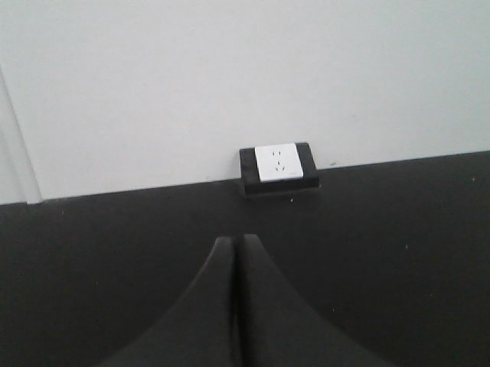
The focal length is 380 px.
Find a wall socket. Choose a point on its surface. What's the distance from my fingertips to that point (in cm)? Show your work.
Where the fingertips would meet: at (237, 259), depth ≈ 12.0 cm
Wall socket: at (278, 160), depth ≈ 76.4 cm
Forward = object depth - fingertip depth = 76.4 - 12.0 = 64.4 cm
Right of the fingertips ≈ 8.4 cm
Down from the fingertips ≈ -4.0 cm
Distance = √(forward² + right² + down²) = √(64.4² + 8.4² + (-4.0)²) = 65.1 cm
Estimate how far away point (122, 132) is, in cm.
76.0
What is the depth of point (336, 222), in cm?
62.1
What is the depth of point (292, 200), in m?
0.70
